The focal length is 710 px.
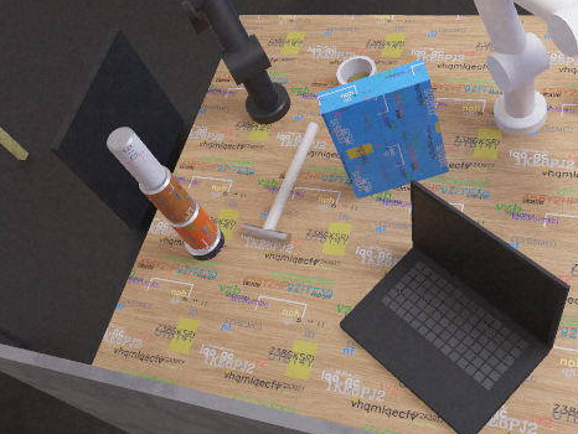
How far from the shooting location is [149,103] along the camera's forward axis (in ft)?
9.296

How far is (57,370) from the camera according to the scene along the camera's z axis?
1077mm

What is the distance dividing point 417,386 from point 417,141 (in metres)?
0.467

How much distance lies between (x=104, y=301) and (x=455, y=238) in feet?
5.962

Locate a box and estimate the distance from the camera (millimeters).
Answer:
(386, 129), 1332 millimeters

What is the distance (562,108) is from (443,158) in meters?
0.285

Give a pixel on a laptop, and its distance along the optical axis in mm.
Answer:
(459,315), 1308 mm

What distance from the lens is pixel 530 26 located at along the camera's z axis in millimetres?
1606

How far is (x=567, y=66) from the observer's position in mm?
1522

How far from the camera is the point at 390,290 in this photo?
1.375 m

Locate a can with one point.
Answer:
(171, 199)

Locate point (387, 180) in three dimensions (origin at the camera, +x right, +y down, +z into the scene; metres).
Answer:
(0.207, -0.077, 1.473)

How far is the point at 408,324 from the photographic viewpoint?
1.330 meters

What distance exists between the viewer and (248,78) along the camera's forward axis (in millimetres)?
1581

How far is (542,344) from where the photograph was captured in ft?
4.050

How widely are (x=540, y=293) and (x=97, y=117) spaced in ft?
6.096

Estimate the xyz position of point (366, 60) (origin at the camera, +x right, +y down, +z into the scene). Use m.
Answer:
(0.181, -0.367, 1.643)
